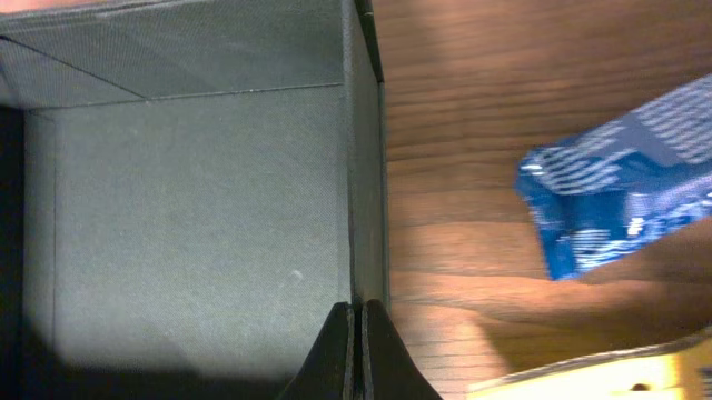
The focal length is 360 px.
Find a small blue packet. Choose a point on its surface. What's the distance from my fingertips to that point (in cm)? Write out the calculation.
Where the fingertips would meet: pixel (351, 330), depth: about 9.5 cm
Small blue packet: pixel (614, 185), depth: about 12.5 cm
Forward = object depth - fingertip depth = 12.5 - 9.5 = 3.0 cm
Right of the fingertips: about 9.2 cm
Down from the fingertips: about -4.0 cm
Distance = sqrt(forward^2 + right^2 + down^2) = sqrt(3.0^2 + 9.2^2 + (-4.0)^2) = 10.5 cm
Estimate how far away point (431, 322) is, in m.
0.167
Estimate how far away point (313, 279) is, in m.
0.170
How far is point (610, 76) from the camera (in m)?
0.160
